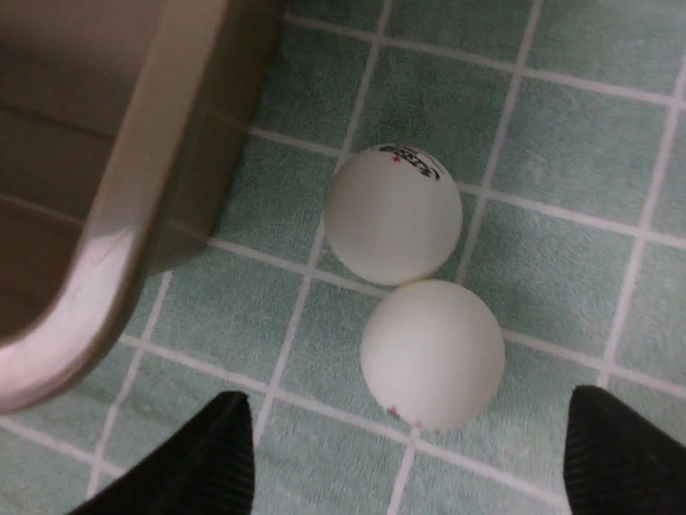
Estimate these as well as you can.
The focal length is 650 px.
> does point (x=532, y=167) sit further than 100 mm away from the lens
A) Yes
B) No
A
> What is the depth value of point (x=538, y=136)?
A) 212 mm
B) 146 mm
A
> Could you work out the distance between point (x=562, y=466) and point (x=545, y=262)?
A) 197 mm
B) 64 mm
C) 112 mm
B
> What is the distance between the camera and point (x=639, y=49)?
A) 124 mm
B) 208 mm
B
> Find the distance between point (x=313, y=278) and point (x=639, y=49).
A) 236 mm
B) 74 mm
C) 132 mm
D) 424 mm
C
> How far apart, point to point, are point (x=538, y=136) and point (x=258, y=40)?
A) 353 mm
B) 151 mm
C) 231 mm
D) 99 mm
D
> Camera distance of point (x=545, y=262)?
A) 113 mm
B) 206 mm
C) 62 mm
B
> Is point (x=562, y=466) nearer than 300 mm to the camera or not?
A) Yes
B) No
A
